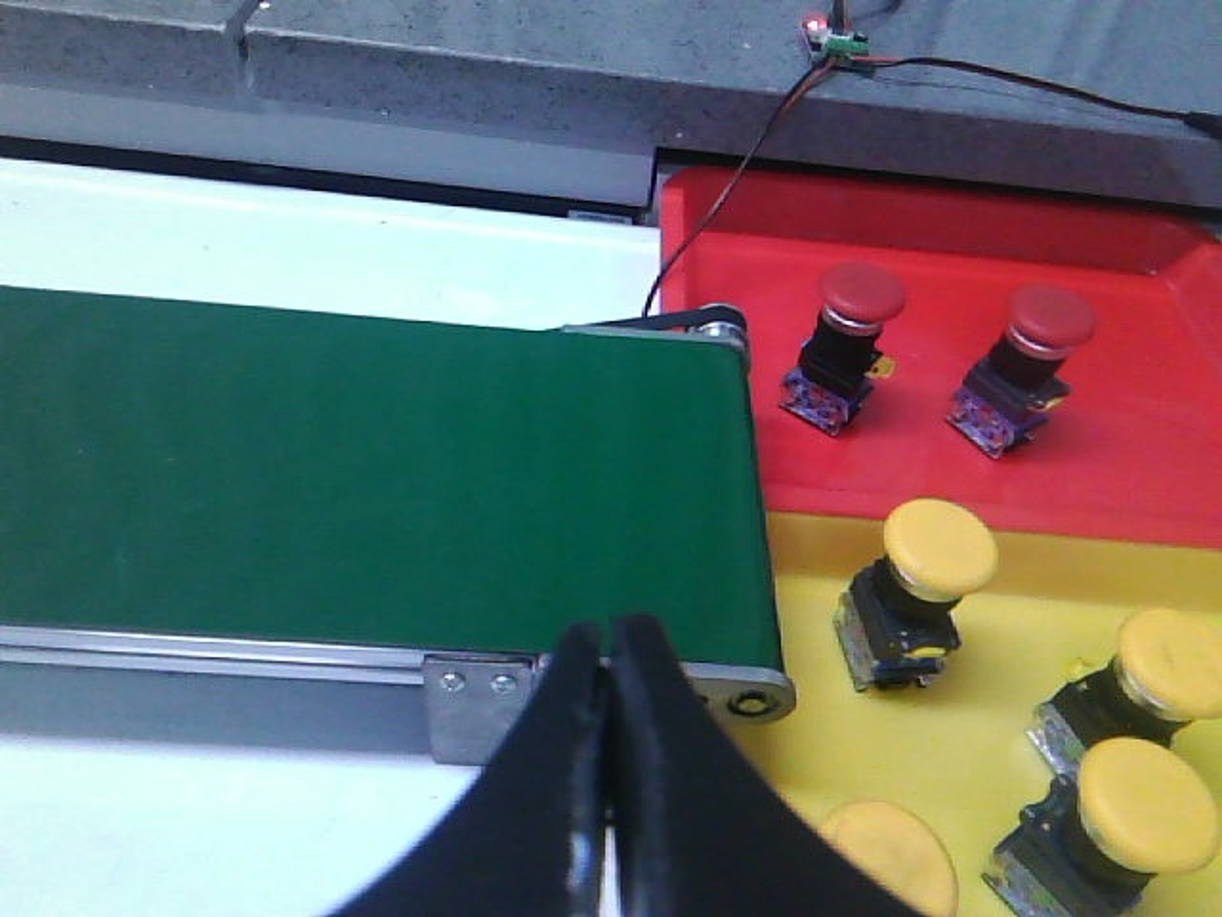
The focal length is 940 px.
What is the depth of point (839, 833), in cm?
24.9
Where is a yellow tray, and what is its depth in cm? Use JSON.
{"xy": [944, 749], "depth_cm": 34.7}
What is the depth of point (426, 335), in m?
0.375
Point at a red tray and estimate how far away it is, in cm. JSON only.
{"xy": [1127, 459], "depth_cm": 45.6}
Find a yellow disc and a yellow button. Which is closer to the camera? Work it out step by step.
Yellow disc: at (1169, 648), depth: about 29.8 cm
Yellow button: at (1148, 810), depth: about 26.0 cm
Comparison: 26.0 < 29.8
Closer to the camera: yellow button
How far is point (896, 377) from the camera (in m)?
0.484
